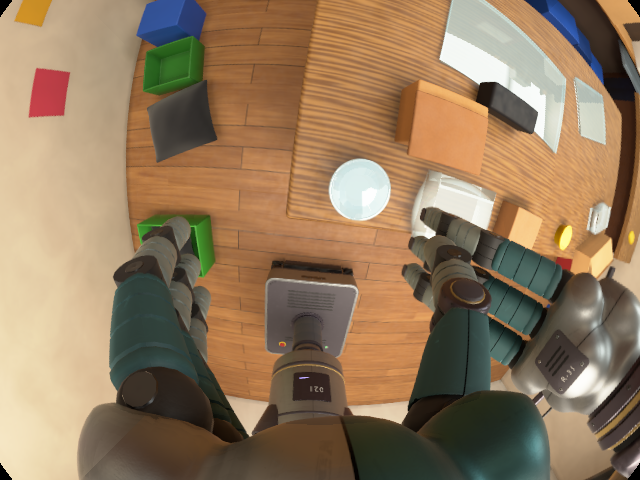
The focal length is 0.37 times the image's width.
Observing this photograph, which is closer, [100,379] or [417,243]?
[417,243]

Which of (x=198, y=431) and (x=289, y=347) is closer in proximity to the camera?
(x=198, y=431)

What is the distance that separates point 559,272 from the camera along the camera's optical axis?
0.112 metres

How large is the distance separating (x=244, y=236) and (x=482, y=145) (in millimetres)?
1352

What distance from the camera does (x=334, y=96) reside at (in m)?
0.537

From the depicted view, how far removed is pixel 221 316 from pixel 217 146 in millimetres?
1265

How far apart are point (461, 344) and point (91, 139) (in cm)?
170.3

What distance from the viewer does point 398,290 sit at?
65.32 inches

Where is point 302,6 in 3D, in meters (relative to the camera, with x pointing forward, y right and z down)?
(0.915, -0.106, -1.408)

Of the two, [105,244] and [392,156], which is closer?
[392,156]

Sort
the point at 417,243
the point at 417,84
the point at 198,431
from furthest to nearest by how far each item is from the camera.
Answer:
the point at 417,84 > the point at 417,243 > the point at 198,431

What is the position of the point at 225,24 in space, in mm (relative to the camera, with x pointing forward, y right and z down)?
(927, -581, -1325)

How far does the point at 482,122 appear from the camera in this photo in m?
0.442

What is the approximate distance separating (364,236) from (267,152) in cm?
79.0

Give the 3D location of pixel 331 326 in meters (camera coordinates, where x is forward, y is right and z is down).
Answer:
(1.402, 0.072, 0.541)

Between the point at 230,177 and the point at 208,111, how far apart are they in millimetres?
422

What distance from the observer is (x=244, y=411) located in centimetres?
201.2

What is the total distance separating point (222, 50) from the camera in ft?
3.288

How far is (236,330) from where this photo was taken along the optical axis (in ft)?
5.746

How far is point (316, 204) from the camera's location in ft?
2.118

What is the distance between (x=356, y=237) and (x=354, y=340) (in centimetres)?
92.6

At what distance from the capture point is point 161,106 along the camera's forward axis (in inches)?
38.45

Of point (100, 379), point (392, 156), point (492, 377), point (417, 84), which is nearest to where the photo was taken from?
point (417, 84)
